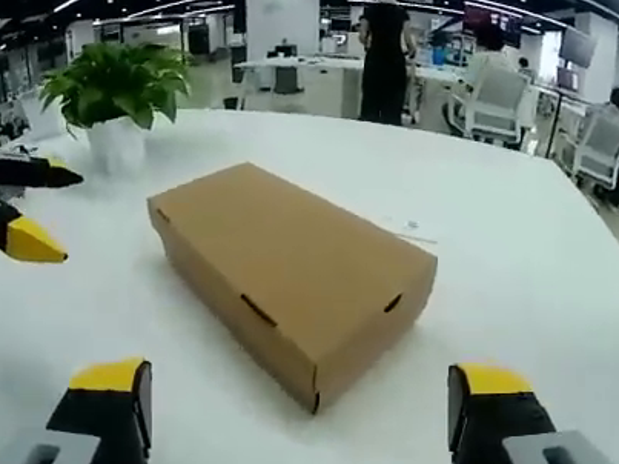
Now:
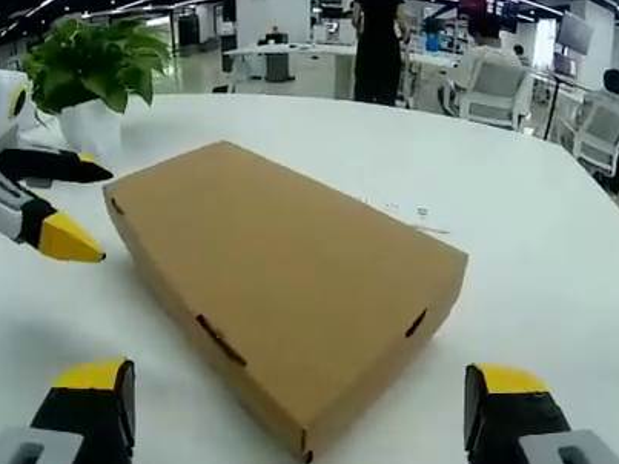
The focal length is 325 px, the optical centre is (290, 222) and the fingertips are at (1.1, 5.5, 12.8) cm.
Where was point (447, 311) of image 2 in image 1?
[424, 300]
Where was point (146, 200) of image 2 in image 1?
[189, 212]
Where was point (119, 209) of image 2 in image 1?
[166, 219]
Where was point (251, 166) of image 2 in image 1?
[272, 187]
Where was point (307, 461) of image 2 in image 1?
[314, 408]
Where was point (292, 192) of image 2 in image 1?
[306, 210]
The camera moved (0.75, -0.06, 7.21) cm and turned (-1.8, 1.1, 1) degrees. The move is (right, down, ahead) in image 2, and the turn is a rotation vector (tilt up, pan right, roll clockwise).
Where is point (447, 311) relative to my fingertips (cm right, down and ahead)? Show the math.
In image 1: (424, 300)
Lens distortion: too large to triangulate
Depth ≈ 20.2 cm
Right of the camera ≈ 10.9 cm
Down from the camera ≈ 6.2 cm
Offset = (right, down, depth) - fingertips = (10.9, 6.2, 20.2) - (1.1, 5.5, 12.8) = (9.8, 0.7, 7.4) cm
Between the fingers? no
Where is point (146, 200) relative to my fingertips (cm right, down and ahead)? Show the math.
In image 1: (189, 212)
Lens distortion: too large to triangulate
Depth ≈ 25.5 cm
Right of the camera ≈ -12.2 cm
Down from the camera ≈ -1.9 cm
Offset = (right, down, depth) - fingertips = (-12.2, -1.9, 25.5) - (1.1, 5.5, 12.8) = (-13.3, -7.4, 12.7) cm
Between the fingers? no
